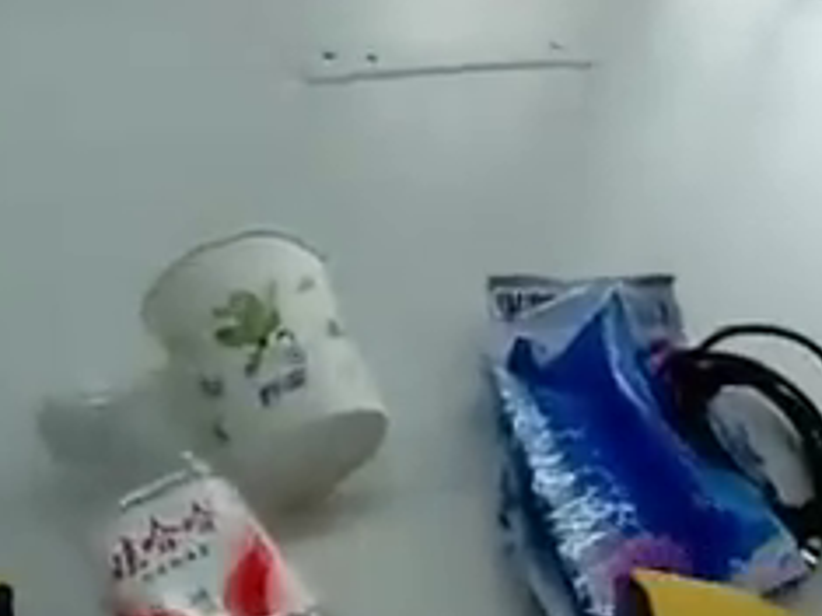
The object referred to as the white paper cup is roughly 10.0cm long.
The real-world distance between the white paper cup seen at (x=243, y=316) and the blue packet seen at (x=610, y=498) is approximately 14.5cm.
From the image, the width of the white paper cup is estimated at 6.0cm.
